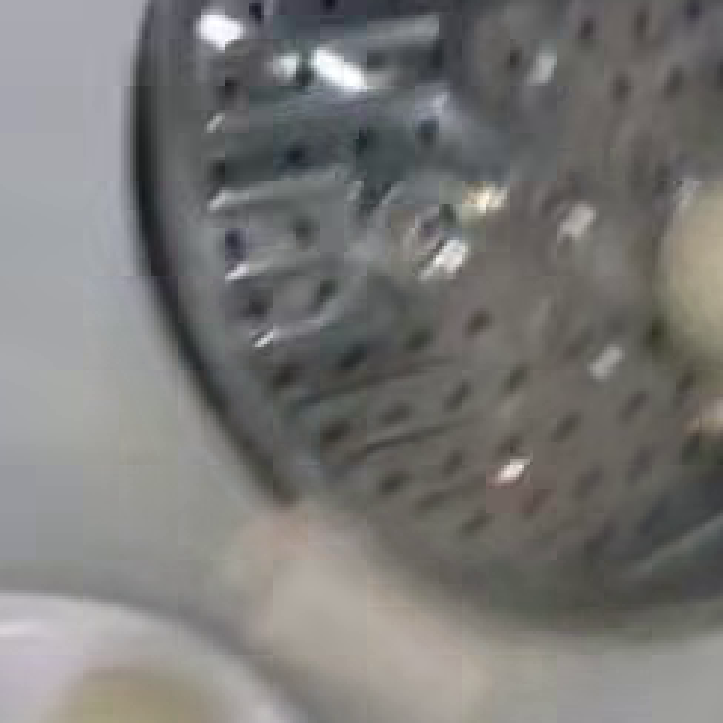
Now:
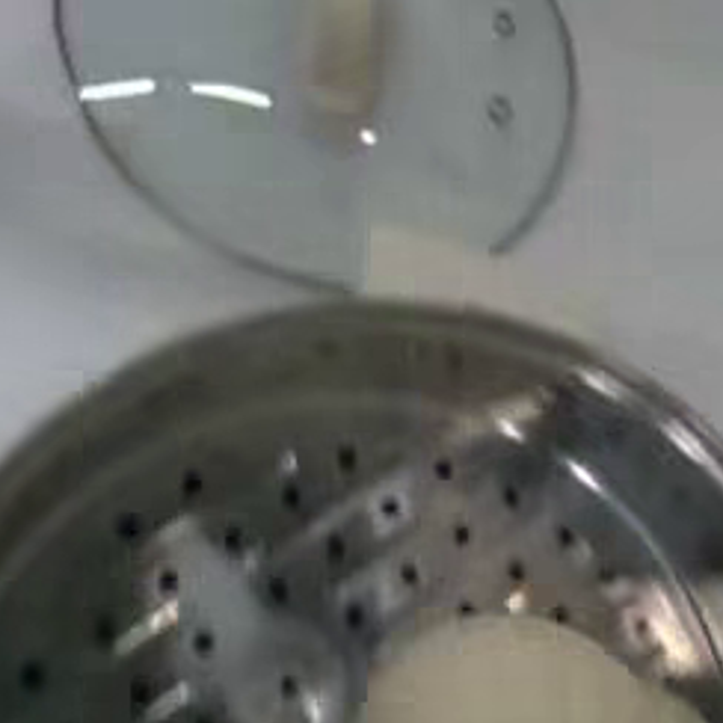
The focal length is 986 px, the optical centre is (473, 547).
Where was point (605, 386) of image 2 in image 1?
out of view
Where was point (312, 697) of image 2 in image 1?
[544, 58]
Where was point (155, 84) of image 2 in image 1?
out of view
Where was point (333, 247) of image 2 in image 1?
out of view
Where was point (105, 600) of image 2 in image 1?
out of view
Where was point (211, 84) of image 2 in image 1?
out of view
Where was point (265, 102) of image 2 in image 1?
out of view
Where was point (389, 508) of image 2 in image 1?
out of view
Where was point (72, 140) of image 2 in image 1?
out of view
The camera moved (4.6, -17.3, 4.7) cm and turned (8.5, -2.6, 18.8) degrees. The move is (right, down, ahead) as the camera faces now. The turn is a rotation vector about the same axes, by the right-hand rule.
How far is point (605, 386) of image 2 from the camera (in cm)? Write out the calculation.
Match in image 1: out of view, so can't triangulate
Depth by eye ~ 30.4 cm
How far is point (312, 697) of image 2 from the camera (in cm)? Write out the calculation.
Match in image 1: (544, 58)
Lens distortion: small
With the camera's turn undone = (544, 58) rotated by (-8.5, 2.6, -18.8) degrees = (454, 222)
Shift in y = 222 - 697 = -475 px
Pixels from centre = 222 - 547 = -325 px
Depth = (focal length * move down - pixels from centre * move ahead) / shift = (986 * (-17.3) - (-325) * 4.7) / (-475) = (-17057.8 - (-1527.5)) / (-475) = -15530.3 / (-475) = 32.7 cm
